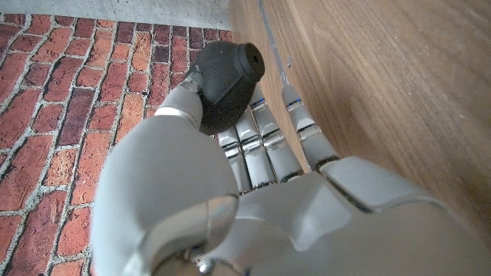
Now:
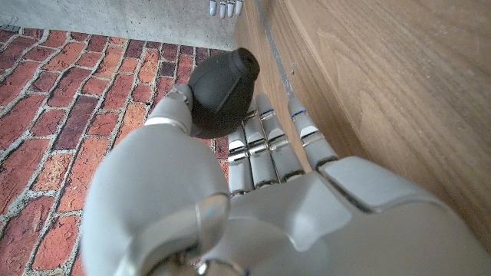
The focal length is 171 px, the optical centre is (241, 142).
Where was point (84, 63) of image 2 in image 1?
[73, 51]
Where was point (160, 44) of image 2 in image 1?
[151, 26]
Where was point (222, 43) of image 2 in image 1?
[217, 21]
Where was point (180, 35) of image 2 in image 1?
[171, 14]
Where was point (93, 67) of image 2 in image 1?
[84, 55]
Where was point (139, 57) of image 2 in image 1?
[130, 41]
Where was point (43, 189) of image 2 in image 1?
[54, 184]
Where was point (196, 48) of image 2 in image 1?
[189, 29]
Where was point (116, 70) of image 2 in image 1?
[109, 57]
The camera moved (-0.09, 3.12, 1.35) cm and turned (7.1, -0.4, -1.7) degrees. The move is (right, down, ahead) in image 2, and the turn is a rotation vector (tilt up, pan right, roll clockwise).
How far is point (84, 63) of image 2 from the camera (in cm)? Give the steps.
In image 1: (73, 51)
Lens distortion: small, but non-square pixels can throw off triangulation
Estimated depth ≈ 61.1 cm
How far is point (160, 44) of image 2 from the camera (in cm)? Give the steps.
In image 1: (151, 26)
Lens distortion: small, but non-square pixels can throw off triangulation
Estimated depth ≈ 77.4 cm
